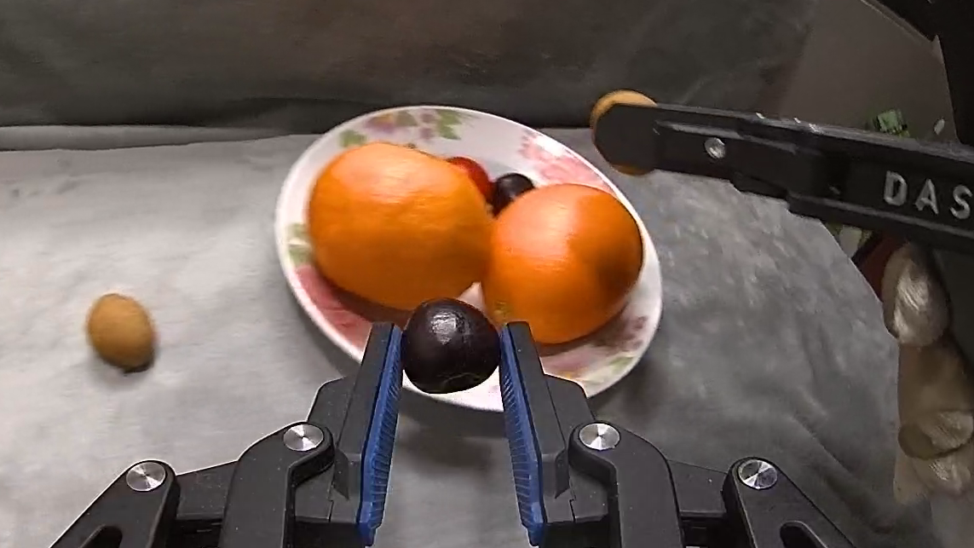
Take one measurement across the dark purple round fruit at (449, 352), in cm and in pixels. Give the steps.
Real size ≈ 2.2 cm
Edge pixels: (444, 299), (454, 392)
Size in pixels = √((454 − 444)² + (392 − 299)²) = 94 px
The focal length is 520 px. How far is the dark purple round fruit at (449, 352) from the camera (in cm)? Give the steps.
Depth = focal length × real size ÷ size in pixels = 520 × 2.2 ÷ 94 = 12.2 cm
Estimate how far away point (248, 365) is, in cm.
18.8
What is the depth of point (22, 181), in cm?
21.4
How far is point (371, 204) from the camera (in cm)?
17.1
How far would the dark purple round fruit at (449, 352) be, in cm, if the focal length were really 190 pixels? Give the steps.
Depth = focal length × real size ÷ size in pixels = 190 × 2.2 ÷ 94 = 4.4 cm
